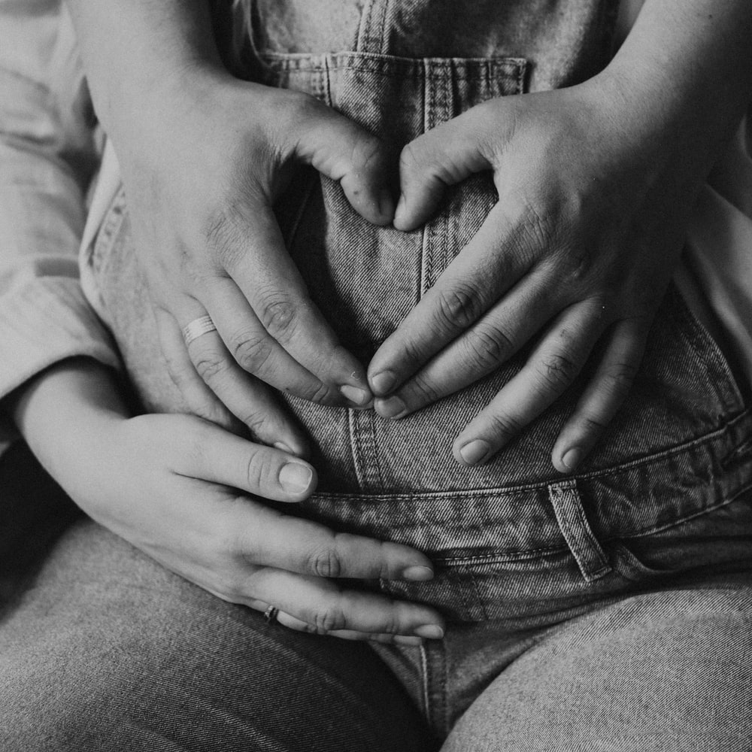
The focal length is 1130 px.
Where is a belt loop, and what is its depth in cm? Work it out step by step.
Pixel: (577, 530)
Opposite edges: (557, 483), (598, 578)
Apparent span = √((598 - 557)² + (578 - 483)²) = 103 px
True span ≈ 4.9 cm
Distance = focal length × true span / apparent span = 1130 × 4.9 / 103 = 53.8 cm
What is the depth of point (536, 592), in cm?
54.9
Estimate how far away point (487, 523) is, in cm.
53.7
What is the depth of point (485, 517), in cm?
53.6
